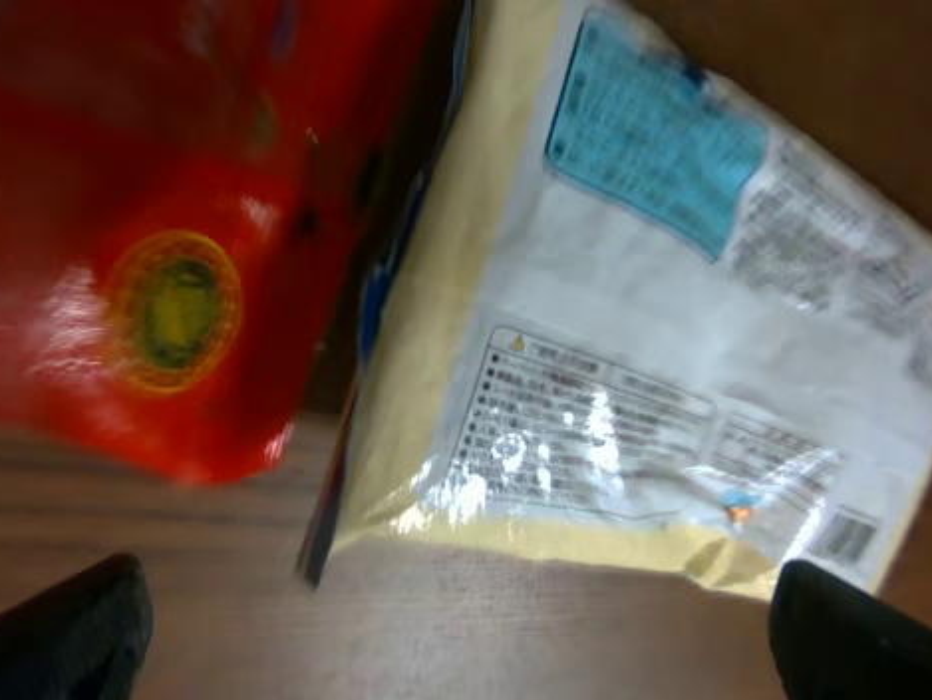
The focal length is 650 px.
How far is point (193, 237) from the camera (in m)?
0.112
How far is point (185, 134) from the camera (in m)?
0.103
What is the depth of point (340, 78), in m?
0.122
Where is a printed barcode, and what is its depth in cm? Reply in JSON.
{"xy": [841, 545], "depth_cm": 20.0}
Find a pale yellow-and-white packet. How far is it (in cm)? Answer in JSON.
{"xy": [682, 335], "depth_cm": 15.2}
